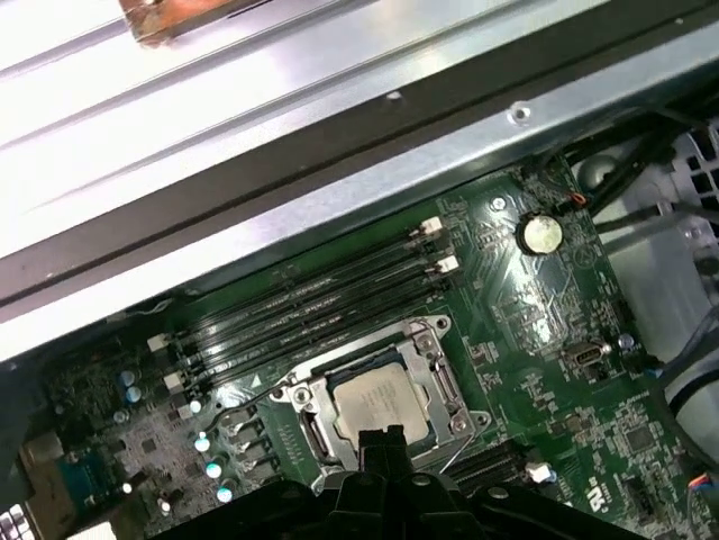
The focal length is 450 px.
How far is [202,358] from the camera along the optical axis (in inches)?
9.13

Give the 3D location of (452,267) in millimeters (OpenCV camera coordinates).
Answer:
(46, -4, 218)

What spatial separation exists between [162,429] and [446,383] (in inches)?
5.98

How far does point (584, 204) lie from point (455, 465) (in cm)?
15.0

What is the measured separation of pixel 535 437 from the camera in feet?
0.779

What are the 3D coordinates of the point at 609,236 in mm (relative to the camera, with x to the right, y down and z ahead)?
(144, -22, 253)

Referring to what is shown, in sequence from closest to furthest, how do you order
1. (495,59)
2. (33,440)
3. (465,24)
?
(495,59)
(33,440)
(465,24)

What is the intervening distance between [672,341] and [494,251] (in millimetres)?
119

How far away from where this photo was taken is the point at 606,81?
8.6 centimetres

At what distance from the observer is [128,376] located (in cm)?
22.7

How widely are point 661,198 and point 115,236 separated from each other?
28.0 centimetres

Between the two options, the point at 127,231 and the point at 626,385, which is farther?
the point at 626,385

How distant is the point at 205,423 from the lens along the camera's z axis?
235 millimetres

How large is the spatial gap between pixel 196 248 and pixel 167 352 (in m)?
0.153

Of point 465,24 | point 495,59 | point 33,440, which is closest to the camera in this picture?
point 495,59

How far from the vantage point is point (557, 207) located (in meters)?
0.236

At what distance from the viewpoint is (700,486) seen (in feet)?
0.720

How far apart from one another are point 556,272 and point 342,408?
0.134 m

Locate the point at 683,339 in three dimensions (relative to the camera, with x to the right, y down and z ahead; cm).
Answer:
(18.6, 3.7, 25.2)

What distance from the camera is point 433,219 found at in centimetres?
21.8

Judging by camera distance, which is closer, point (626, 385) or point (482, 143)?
point (482, 143)

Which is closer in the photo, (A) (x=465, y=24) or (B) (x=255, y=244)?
(B) (x=255, y=244)

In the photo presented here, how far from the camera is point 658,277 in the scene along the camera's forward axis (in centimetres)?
25.2
